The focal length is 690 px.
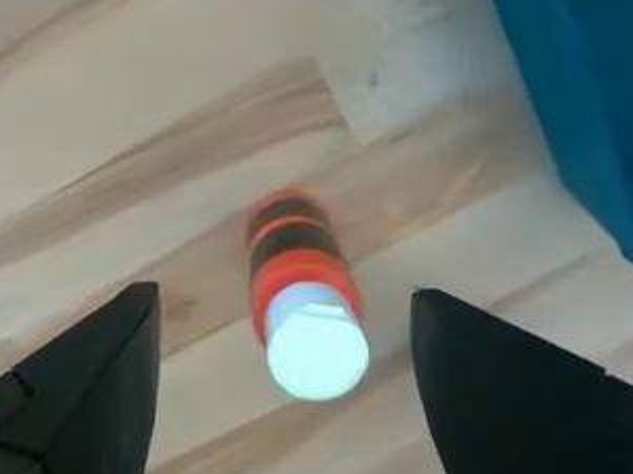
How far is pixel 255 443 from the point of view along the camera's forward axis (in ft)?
1.04

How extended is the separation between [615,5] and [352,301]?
0.16 m

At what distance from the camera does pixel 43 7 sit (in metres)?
0.24

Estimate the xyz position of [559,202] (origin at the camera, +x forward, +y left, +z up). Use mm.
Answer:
(291, -97, 15)

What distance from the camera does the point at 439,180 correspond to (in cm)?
28.2

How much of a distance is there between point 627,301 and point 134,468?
270 millimetres

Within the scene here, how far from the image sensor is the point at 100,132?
0.842 ft

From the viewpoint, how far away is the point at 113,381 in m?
0.08

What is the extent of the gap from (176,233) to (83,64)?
7.6 centimetres

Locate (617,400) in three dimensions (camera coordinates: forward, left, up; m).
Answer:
(0.074, -0.030, -0.016)

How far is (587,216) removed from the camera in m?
0.29

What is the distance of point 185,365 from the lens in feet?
0.97

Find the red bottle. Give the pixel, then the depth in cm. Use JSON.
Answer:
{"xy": [295, 299], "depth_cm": 19.3}

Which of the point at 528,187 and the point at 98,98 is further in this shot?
the point at 528,187

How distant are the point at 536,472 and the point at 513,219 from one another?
0.22 m

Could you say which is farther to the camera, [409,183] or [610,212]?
[409,183]

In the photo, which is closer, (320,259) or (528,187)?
(320,259)

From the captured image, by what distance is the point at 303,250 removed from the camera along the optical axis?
8.51 inches
